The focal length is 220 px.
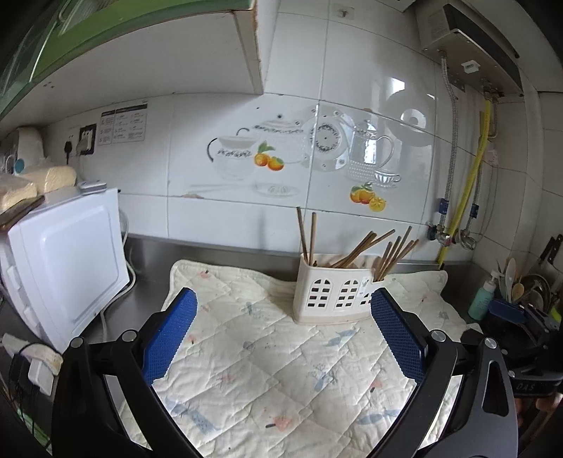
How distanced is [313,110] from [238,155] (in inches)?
7.55

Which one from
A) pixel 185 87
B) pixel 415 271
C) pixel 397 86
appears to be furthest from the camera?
pixel 415 271

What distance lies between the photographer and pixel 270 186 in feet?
1.540

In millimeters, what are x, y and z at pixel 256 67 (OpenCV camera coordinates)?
(-41, -243, 262)

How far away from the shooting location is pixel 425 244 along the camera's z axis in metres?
0.536

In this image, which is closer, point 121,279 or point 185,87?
point 185,87

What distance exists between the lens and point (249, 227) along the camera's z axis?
0.496m

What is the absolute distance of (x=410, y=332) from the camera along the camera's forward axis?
0.068m

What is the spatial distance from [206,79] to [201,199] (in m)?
0.265

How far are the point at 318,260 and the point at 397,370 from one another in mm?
287

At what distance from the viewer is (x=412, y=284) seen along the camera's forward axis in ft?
1.728

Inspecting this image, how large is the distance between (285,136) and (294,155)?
0.046m

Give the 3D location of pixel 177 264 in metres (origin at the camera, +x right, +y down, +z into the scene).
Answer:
(-0.255, 0.087, 0.472)

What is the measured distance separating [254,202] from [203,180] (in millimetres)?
128

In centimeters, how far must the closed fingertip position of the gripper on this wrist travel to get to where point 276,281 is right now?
36.2

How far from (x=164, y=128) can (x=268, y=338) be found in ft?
1.667

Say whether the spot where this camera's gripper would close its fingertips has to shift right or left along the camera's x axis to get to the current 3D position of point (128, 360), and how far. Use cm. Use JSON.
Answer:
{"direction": "left", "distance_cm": 5.1}

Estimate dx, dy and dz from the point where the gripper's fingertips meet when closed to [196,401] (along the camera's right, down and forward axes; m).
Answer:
(-0.126, 0.215, 0.089)

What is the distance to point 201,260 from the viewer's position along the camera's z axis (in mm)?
492

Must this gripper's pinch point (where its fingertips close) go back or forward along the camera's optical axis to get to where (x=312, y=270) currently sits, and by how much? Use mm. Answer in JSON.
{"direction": "forward", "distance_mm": 262}

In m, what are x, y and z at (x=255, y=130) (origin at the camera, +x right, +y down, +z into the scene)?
(-0.060, -0.209, 0.430)

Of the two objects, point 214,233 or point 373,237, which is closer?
point 373,237

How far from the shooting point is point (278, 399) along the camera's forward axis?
250 mm

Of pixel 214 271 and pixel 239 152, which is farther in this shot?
pixel 214 271

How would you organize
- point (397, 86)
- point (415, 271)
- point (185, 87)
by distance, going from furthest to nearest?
point (415, 271) > point (397, 86) > point (185, 87)

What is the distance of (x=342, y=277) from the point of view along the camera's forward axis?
402 millimetres

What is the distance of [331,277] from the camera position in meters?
0.399
